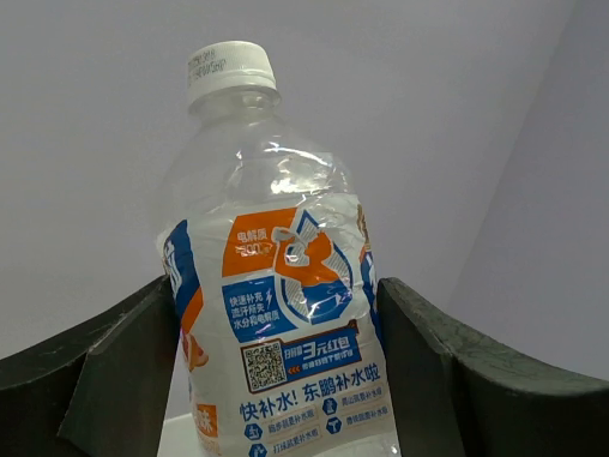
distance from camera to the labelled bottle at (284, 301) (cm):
12
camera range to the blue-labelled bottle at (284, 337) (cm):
12
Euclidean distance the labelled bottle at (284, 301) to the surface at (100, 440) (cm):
5
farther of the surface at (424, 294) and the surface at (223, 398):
surface at (424, 294)
